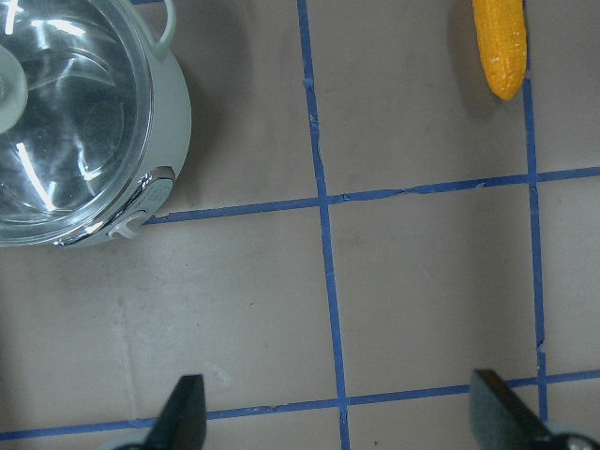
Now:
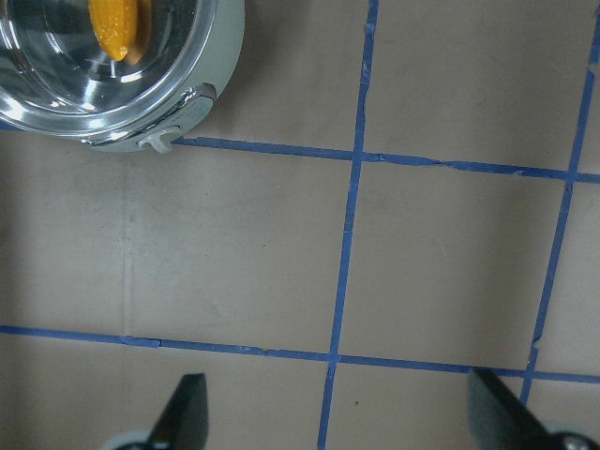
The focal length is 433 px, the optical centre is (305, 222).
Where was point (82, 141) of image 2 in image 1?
[55, 243]
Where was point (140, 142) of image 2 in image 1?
[109, 233]
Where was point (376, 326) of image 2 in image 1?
[378, 362]
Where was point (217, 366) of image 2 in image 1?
[229, 432]
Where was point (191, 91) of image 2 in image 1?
[147, 176]
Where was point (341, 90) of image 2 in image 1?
[294, 143]
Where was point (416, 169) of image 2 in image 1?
[382, 201]
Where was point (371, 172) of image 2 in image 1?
[340, 213]
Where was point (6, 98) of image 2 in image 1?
out of view
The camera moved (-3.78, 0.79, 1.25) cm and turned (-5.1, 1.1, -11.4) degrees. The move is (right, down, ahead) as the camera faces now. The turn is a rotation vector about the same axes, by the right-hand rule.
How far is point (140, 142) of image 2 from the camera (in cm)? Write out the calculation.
In image 1: (109, 233)
Lens distortion: small
With the camera's turn undone = (109, 233) rotated by (5.1, -1.1, 11.4) degrees = (103, 154)
Shift in x = 103 - 140 = -37 px
Pixels from centre = 103 - 305 = -202 px
Depth = (focal length × move right - pixels from centre × move ahead) / shift = (433 × (-3.78) - (-202) × 1.25) / (-37) = (-1636.74 - (-252.5)) / (-37) = -1384.24 / (-37) = 37.4 cm
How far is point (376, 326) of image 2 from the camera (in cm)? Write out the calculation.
In image 1: (378, 362)
Lens distortion: small
With the camera's turn undone = (378, 362) rotated by (5.1, -1.1, 11.4) degrees = (343, 331)
Shift in x = 343 - 376 = -33 px
Pixels from centre = 343 - 305 = 38 px
Depth = (focal length × move right - pixels from centre × move ahead) / shift = (433 × (-3.78) - 38 × 1.25) / (-33) = (-1636.74 - 47.5) / (-33) = -1684.24 / (-33) = 51.0 cm
